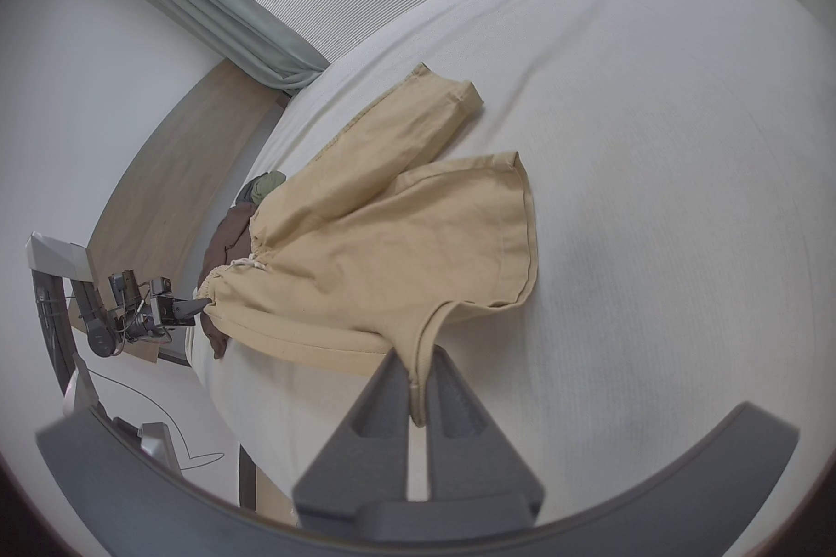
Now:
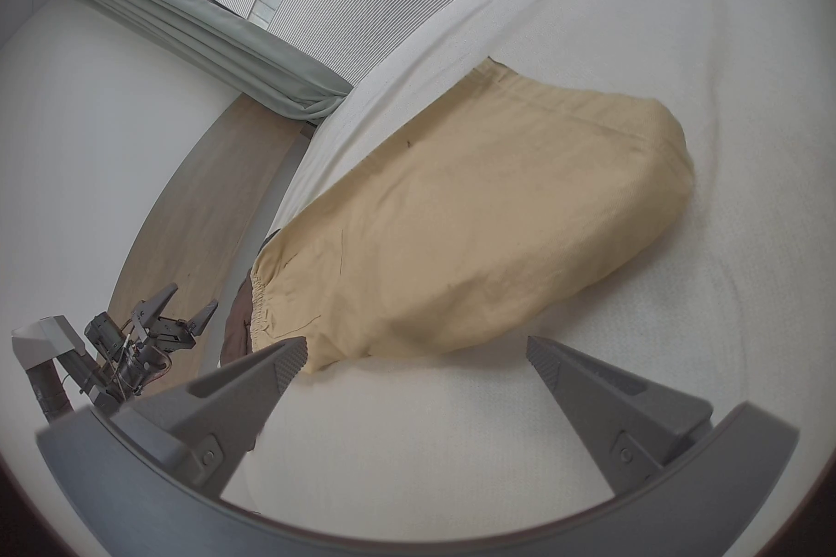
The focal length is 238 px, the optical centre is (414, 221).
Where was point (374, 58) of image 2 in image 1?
[353, 40]
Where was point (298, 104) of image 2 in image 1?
[278, 74]
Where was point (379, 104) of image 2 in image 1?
[352, 82]
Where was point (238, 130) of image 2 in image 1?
[219, 93]
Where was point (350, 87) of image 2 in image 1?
[327, 63]
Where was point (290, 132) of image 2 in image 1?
[267, 99]
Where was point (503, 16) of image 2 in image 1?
[450, 27]
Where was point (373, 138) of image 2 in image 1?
[345, 107]
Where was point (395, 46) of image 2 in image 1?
[372, 31]
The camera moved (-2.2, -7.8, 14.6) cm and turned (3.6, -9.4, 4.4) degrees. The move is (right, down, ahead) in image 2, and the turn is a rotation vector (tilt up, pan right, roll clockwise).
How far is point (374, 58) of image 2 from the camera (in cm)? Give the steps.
Same point in image 1: (353, 40)
Lens distortion: too large to triangulate
Depth ~ 101.5 cm
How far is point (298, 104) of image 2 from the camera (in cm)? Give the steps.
Same point in image 1: (278, 74)
Lens distortion: too large to triangulate
Depth ~ 106.8 cm
